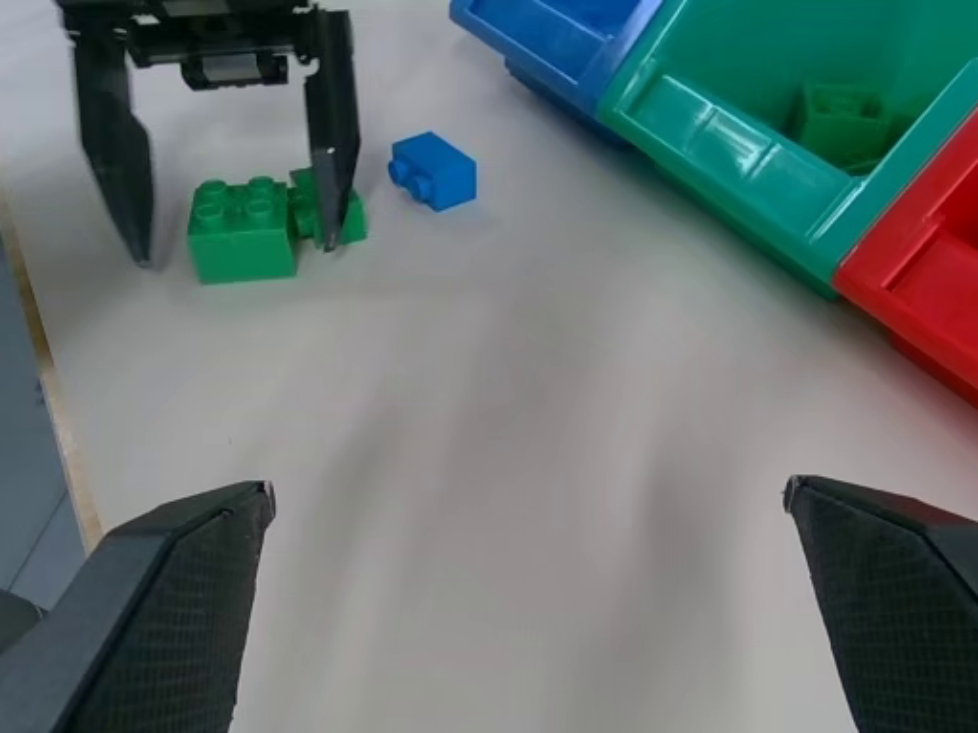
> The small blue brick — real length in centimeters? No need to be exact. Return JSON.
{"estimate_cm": 4}
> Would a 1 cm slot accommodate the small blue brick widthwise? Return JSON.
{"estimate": false}
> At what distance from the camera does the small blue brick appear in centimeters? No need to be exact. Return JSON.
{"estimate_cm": 28}
